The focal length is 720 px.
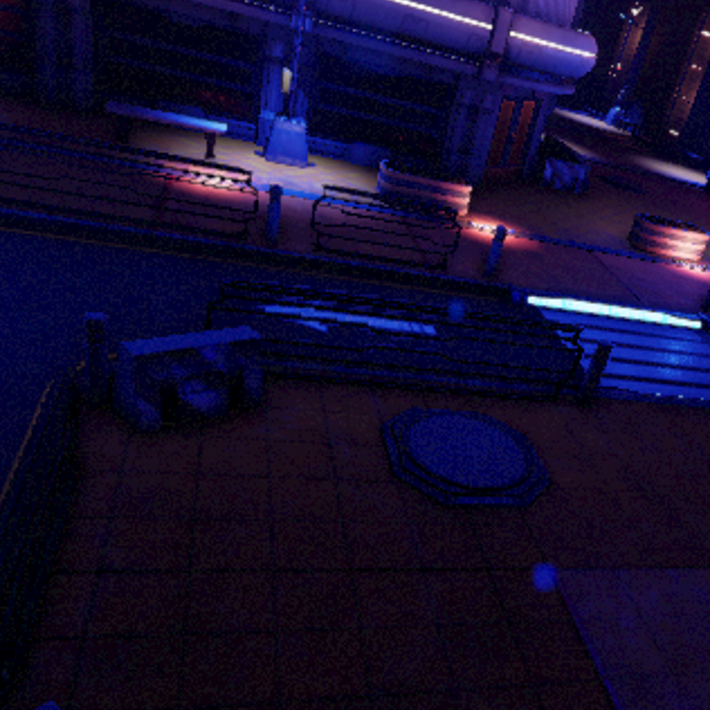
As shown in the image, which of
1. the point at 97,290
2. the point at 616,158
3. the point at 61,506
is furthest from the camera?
the point at 616,158

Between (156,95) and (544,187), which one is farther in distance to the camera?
(544,187)

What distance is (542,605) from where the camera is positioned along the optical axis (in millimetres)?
6619

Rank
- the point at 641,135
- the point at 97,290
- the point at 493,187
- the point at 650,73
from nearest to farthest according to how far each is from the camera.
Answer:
1. the point at 97,290
2. the point at 493,187
3. the point at 641,135
4. the point at 650,73

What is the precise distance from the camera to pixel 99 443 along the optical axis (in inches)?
313

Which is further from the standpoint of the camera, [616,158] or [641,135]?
[641,135]

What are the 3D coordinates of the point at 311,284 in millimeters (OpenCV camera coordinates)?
(-658, -1192, 13296)

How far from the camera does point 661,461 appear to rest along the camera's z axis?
30.9 ft

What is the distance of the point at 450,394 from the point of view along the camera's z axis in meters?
10.1

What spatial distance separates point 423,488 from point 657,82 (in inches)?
1723

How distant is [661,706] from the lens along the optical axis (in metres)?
5.68

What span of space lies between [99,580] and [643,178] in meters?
30.0

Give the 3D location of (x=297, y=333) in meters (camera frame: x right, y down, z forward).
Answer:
(-0.78, -0.28, 11.45)

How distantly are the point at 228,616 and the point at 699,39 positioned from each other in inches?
1691

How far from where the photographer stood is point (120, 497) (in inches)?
286

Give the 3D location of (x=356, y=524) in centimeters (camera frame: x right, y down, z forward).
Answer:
(5, 175, 735)

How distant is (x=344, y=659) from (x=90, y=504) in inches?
112

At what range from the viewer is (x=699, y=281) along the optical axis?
58.9 feet

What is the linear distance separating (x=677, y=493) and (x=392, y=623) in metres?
4.70

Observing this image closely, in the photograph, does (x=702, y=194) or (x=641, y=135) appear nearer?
(x=702, y=194)

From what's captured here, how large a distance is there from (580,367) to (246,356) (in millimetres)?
6247

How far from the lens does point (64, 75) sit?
19464 millimetres

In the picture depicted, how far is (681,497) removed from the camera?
8.67m
